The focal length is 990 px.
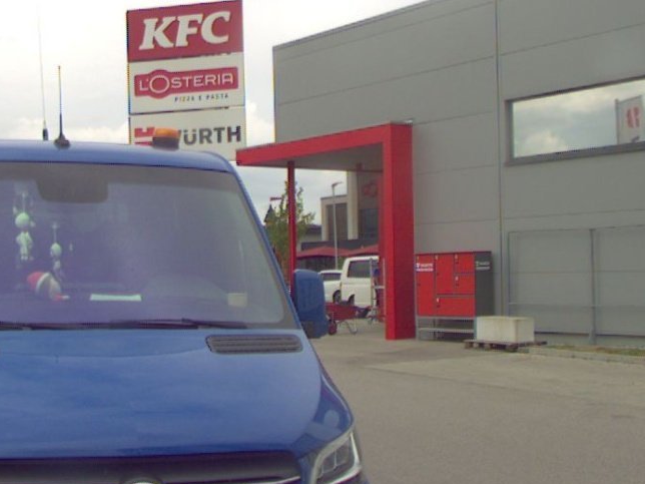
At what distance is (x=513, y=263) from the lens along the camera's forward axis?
19.9 meters

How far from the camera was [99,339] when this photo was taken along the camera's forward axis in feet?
11.5

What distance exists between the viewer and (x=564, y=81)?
19.2m

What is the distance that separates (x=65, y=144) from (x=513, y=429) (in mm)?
6383

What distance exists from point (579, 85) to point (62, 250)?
642 inches

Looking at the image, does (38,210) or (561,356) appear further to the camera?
(561,356)

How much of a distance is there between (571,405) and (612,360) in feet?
15.3

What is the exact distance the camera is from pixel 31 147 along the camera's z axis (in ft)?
14.3

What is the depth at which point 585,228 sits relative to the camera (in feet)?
62.3

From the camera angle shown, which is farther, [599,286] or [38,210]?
[599,286]

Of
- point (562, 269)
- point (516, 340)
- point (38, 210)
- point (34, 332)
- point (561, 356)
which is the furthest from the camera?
point (562, 269)

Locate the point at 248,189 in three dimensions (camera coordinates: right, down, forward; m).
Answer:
(-0.37, -0.24, 4.78)

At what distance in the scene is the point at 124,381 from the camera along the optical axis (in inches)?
124

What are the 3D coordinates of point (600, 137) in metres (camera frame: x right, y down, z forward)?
(4.67, -1.73, 18.93)

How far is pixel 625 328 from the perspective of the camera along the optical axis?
60.5 feet

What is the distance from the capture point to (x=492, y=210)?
2030 cm

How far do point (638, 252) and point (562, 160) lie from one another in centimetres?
207

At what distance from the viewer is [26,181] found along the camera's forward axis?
420 cm

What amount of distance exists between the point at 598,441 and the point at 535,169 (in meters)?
11.1

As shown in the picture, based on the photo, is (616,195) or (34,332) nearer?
(34,332)

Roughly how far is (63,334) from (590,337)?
16.5 m

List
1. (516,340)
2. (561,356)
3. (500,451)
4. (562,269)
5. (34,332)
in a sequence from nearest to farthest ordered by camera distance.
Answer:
(34,332), (500,451), (561,356), (516,340), (562,269)

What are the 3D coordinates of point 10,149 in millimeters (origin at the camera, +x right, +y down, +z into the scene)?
(-1389, -401, 4282)
